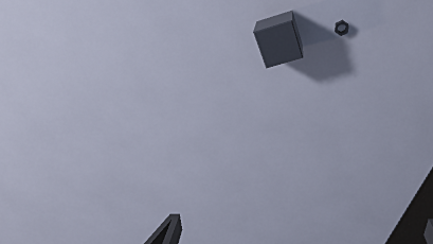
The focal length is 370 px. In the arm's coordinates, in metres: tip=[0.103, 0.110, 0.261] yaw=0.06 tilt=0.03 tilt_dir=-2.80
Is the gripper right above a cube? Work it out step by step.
Cube: at (278, 39)
Going straight down, the gripper lands at: (298, 23)
Gap right in the image: about -0.018 m
Gap up in the image: about -0.005 m
Image right, in the arm's axes = (cos(yaw), sin(yaw)) = (cos(0.06), sin(0.06)) = (0.998, 0.060)
Image up, in the arm's axes = (-sin(yaw), cos(yaw)) = (-0.060, 0.998)
Move = gap right * image right + gap up * image up = -0.018 * (0.998, 0.060) + (-0.005) * (-0.060, 0.998) = (-0.018, -0.006) m
Goal = tip + move = (0.103, 0.110) + (-0.018, -0.006) = (0.085, 0.104) m
Length of the move = sqrt((-0.018)^2 + (-0.006)^2) = 0.019 m
Lined up (within 0.02 m)? 0.019 < 0.02, so yes
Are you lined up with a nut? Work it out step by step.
Nut: at (341, 32)
Going straight down, the gripper lands at: (298, 23)
Gap right in the image: about 0.043 m
Gap up in the image: about -0.007 m
Image right, in the arm's axes = (cos(yaw), sin(yaw)) = (cos(0.06), sin(0.06)) = (0.998, 0.060)
Image up, in the arm's axes = (-sin(yaw), cos(yaw)) = (-0.060, 0.998)
Move = gap right * image right + gap up * image up = 0.043 * (0.998, 0.060) + (-0.007) * (-0.060, 0.998) = (0.043, -0.004) m
Goal = tip + move = (0.103, 0.110) + (0.043, -0.004) = (0.146, 0.106) m
Length of the move = sqrt(0.043^2 + (-0.004)^2) = 0.043 m
Lined up (within 0.02 m)? 0.043 >= 0.02, so no
